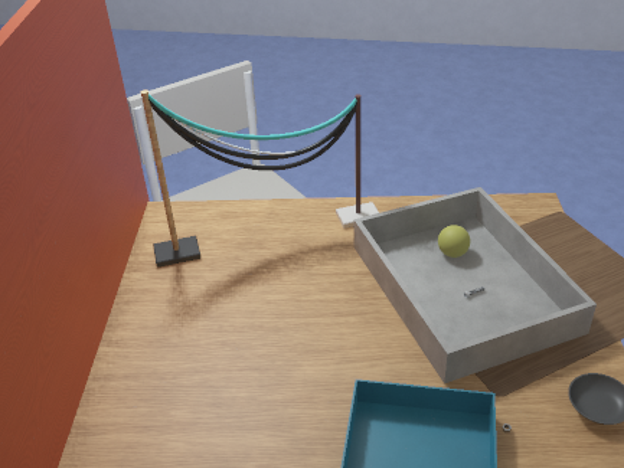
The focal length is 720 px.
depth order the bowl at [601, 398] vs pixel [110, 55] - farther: Pixel [110, 55].
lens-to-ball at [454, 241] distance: 1.43 metres.
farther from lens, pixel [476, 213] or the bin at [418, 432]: Pixel [476, 213].
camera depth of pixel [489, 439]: 1.13 metres.
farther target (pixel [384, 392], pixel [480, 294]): Pixel [480, 294].
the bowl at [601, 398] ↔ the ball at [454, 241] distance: 0.41 metres.
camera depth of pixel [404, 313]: 1.32 metres.
